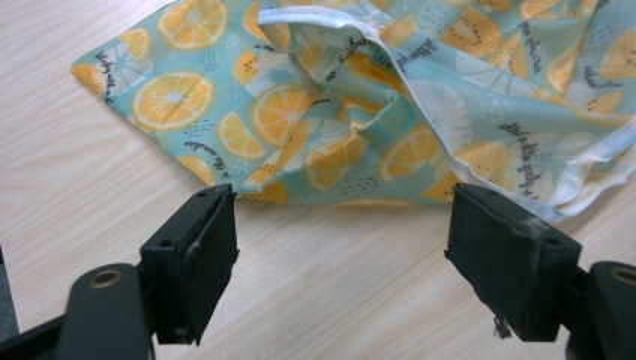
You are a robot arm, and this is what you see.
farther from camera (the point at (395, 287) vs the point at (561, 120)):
point at (395, 287)
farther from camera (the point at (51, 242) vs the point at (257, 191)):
point at (51, 242)
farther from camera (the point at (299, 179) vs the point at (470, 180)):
point at (299, 179)
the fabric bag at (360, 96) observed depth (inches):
6
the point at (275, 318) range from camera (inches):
6
